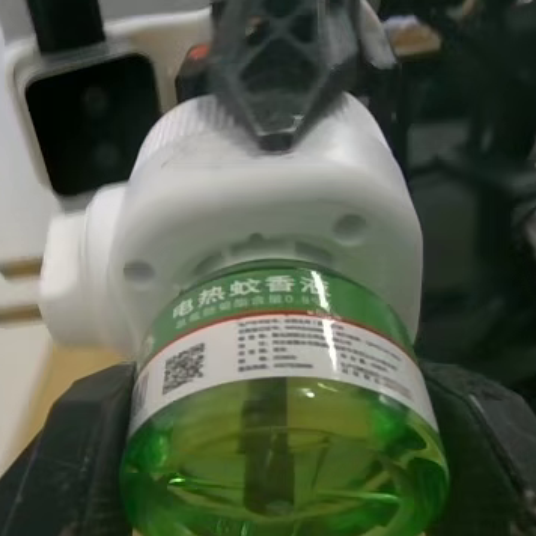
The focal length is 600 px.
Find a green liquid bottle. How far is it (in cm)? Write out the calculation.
Pixel: (283, 494)
Endpoints: (133, 419), (434, 419)
Apparent span = 434 - 133 = 301 px
True span: about 3.6 cm
Depth = focal length * true span / apparent span = 600 * 3.6 / 301 = 7.2 cm
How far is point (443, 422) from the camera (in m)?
0.076
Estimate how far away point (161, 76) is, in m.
0.172
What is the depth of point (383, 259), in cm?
9.2
